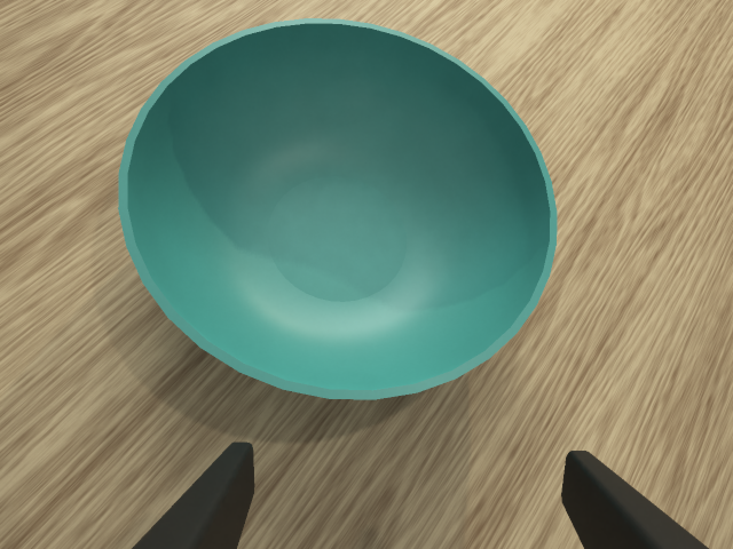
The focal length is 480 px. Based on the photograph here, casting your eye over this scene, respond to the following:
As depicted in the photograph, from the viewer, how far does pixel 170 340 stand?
0.202m

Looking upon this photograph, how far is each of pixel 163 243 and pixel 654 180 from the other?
0.267 meters

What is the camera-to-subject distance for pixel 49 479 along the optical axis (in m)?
0.176

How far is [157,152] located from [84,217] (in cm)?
5.5

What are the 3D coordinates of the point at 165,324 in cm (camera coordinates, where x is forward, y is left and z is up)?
(20.4, 8.5, -2.1)

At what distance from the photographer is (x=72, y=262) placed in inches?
8.15

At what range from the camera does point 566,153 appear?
27.8cm

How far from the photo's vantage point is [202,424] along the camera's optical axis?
19.1cm

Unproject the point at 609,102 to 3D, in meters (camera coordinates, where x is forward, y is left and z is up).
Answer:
(0.300, -0.151, 0.107)

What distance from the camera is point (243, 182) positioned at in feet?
0.741

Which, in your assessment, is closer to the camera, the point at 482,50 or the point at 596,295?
the point at 596,295

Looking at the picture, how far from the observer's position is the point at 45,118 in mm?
231

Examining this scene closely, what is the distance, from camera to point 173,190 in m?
0.198

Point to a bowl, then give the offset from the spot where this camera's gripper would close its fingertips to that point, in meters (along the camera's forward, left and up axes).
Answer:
(337, 208), offset (0.123, 0.024, 0.077)

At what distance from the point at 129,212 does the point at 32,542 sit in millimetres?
120

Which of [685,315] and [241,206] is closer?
[241,206]

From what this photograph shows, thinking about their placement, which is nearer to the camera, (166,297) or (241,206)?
(166,297)

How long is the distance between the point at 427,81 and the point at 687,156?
0.179m
